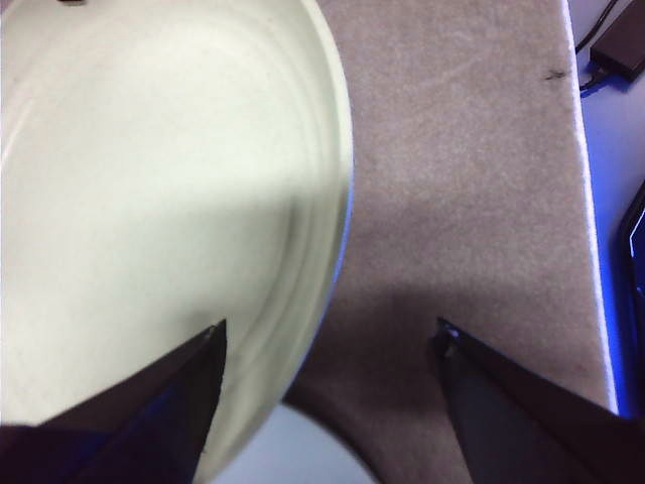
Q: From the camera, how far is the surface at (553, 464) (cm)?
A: I'd estimate 8 cm.
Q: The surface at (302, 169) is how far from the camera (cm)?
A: It's 19 cm away.
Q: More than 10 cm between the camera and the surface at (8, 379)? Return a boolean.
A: true
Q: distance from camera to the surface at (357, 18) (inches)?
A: Estimated at 10 in.
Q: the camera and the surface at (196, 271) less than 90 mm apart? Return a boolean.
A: false
